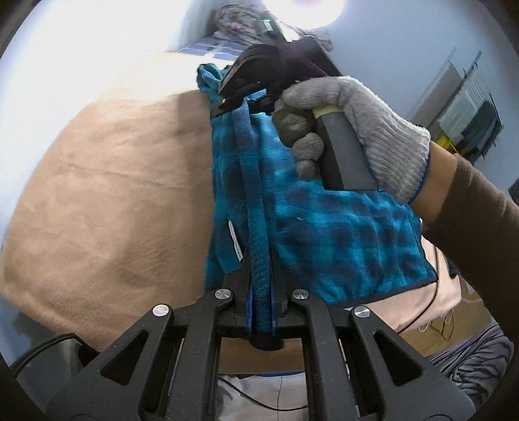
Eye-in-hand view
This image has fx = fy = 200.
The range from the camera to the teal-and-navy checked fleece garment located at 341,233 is twenty-five centimetres.
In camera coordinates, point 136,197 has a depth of twenty-one centimetres.
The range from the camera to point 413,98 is one hundred fifty-four centimetres.
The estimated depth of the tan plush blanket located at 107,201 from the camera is nineteen centimetres.
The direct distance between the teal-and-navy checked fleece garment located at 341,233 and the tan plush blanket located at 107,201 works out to thirty centimetres.
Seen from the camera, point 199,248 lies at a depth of twenty centimetres.
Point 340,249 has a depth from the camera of twenty-four centimetres.
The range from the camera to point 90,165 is twenty-one centimetres.
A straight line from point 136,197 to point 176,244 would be eight centimetres long.
